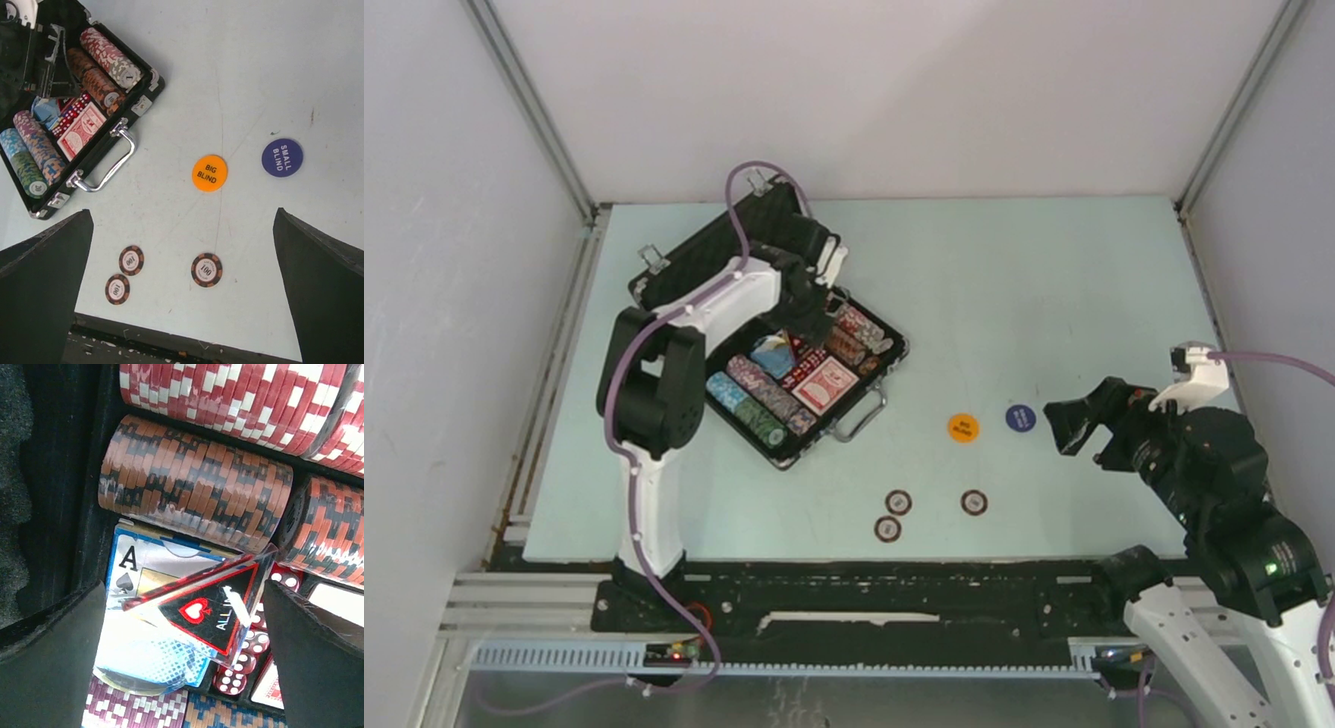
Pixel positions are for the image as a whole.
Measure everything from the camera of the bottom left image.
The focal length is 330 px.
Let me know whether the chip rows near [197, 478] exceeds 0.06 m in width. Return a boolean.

false

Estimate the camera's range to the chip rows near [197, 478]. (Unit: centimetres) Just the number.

12

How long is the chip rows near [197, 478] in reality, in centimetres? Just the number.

7

